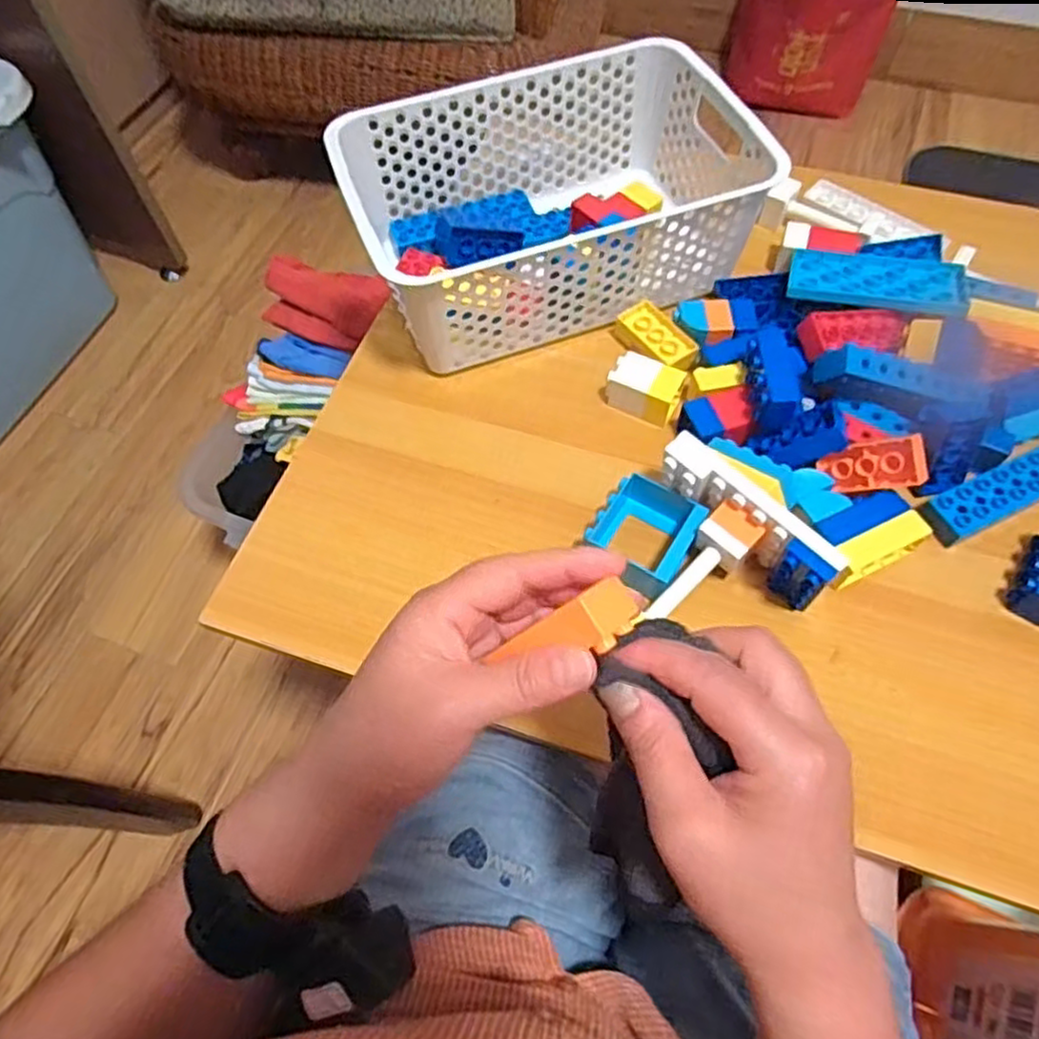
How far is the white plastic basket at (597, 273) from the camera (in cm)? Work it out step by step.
Endpoints: (372, 265), (776, 138)
Actual span ≈ 34.6 cm
Apparent span = √((776 - 372)² + (265 - 138)²) = 423 px
Focal length ≈ 700 px
Distance = focal length · actual span / apparent span = 700 · 34.6 / 423 = 57.3 cm
